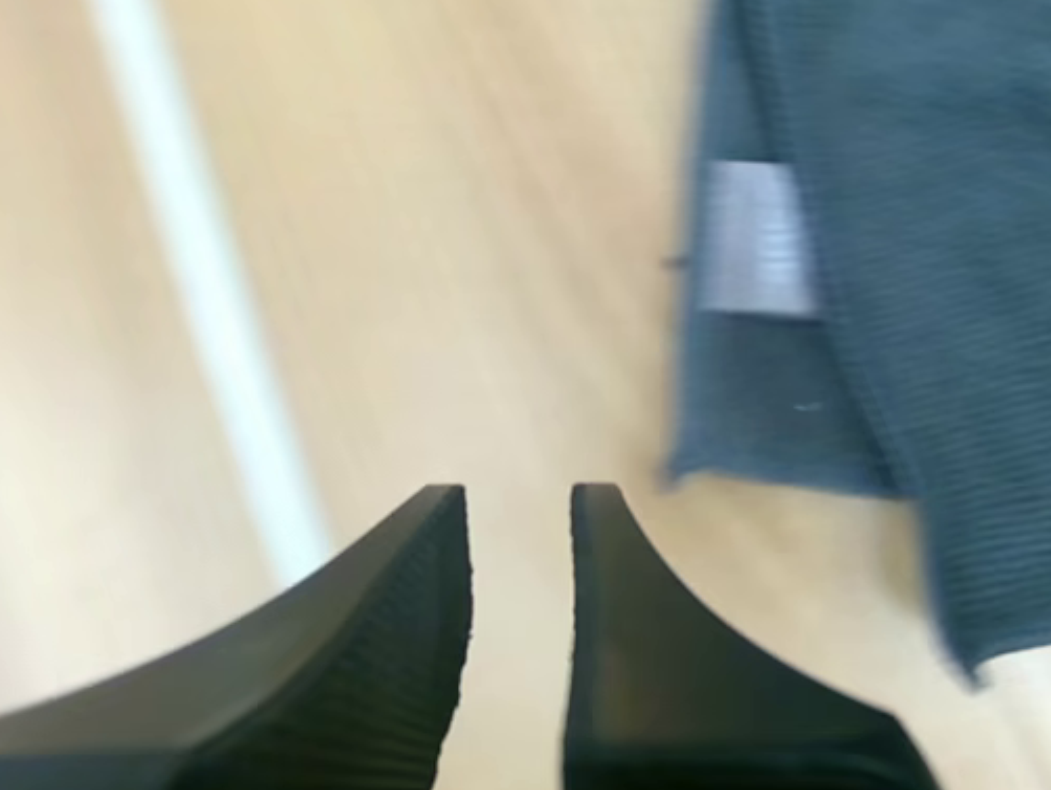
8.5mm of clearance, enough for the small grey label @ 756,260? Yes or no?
No.

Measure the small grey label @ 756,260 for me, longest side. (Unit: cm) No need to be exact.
That's around 3cm.

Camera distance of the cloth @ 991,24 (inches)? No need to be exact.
The depth is 6in.

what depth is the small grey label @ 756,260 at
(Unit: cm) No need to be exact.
Somewhere near 17cm.

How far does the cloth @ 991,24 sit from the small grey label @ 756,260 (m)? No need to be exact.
Roughly 0.07m in a straight line.

